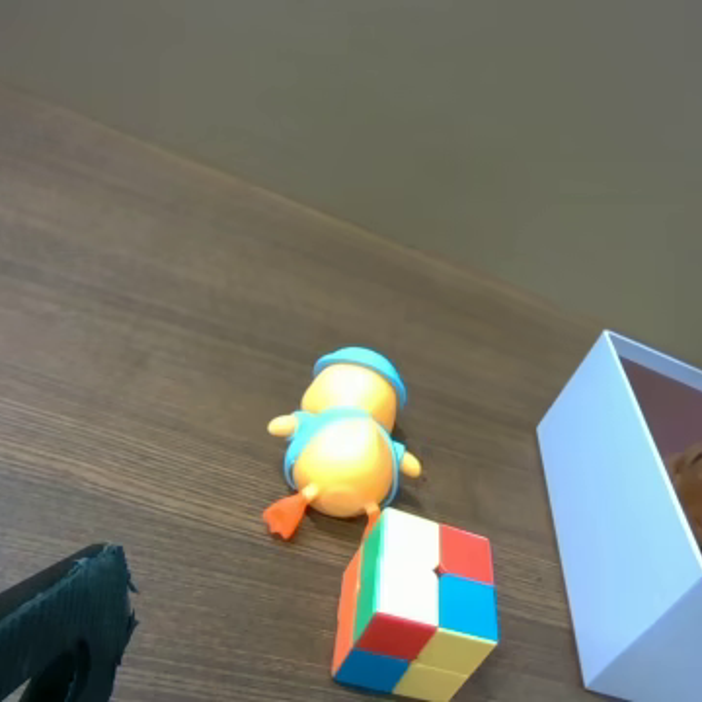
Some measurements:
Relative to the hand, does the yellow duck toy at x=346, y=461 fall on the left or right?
Hmm, left.
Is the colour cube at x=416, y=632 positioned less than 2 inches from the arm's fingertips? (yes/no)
no
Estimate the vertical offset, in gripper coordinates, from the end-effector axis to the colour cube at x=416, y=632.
You'd move 11.9 centimetres down.
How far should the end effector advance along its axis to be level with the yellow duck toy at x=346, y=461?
Still 16.9 centimetres.
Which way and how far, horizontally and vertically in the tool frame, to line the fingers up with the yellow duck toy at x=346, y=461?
You'd move 4.1 centimetres left and 10.1 centimetres down.
